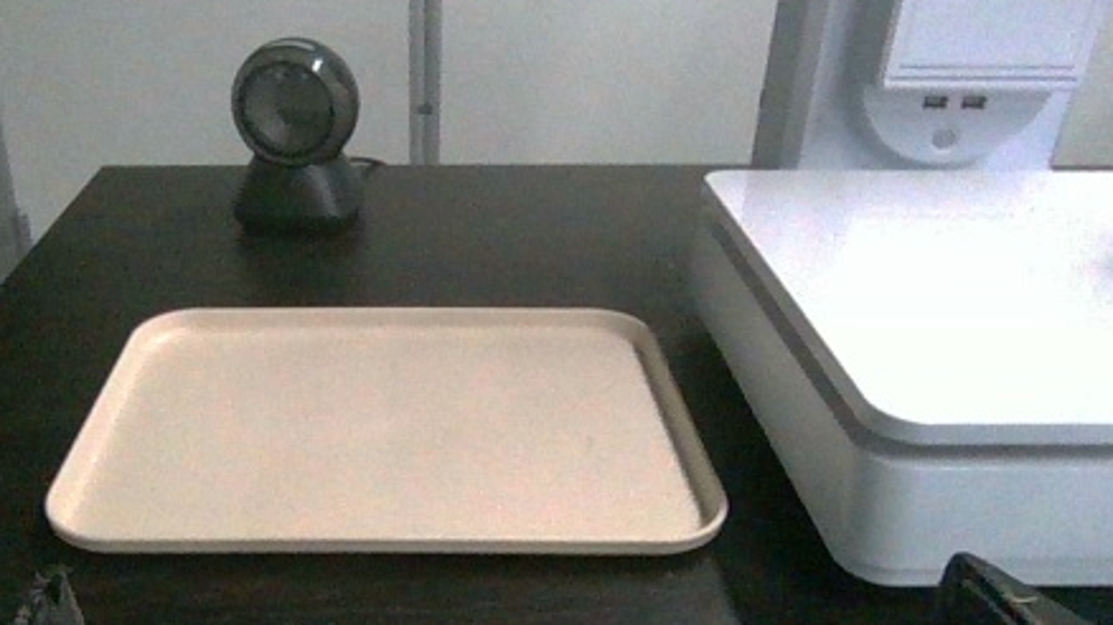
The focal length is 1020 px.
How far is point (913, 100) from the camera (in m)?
0.644
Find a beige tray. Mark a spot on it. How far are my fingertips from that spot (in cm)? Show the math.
Where the fingertips would meet: at (501, 620), depth ≈ 10.0 cm
Beige tray: at (247, 430), depth ≈ 52.6 cm
Forward = object depth - fingertip depth = 52.6 - 10.0 = 42.6 cm
Right of the fingertips ≈ -9.4 cm
Down from the fingertips ≈ -0.2 cm
Total distance = √(forward² + right² + down²) = √(42.6² + (-9.4)² + (-0.2)²) = 43.6 cm
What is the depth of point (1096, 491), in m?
0.374
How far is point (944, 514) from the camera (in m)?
0.379
